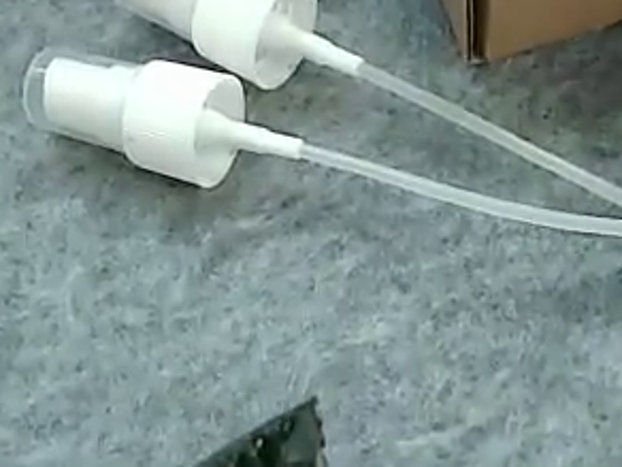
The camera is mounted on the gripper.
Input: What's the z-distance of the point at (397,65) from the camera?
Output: 0.207 meters
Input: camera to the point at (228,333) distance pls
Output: 0.191 meters
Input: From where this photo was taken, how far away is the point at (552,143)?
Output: 0.195 meters
